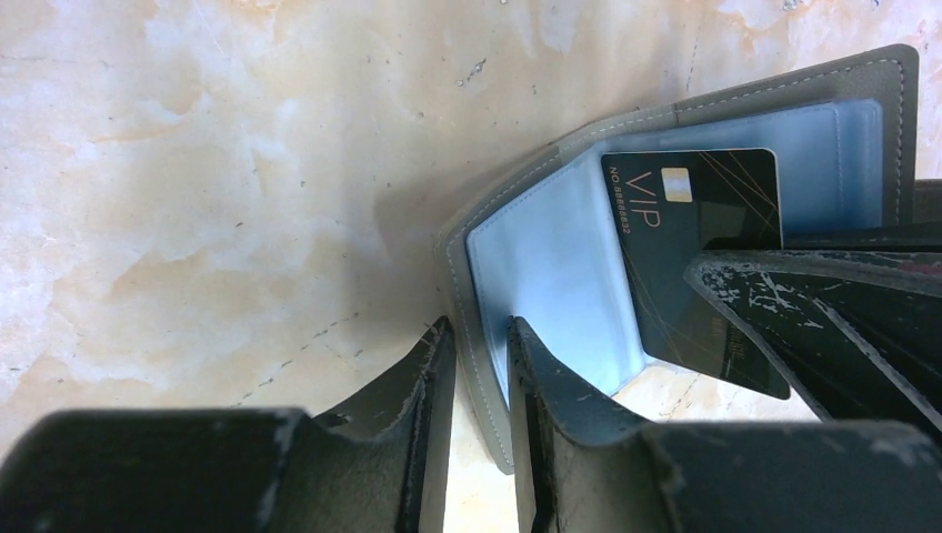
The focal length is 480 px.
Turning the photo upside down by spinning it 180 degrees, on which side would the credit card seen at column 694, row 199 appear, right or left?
left

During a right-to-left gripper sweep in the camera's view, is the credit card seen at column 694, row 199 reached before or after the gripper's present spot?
before

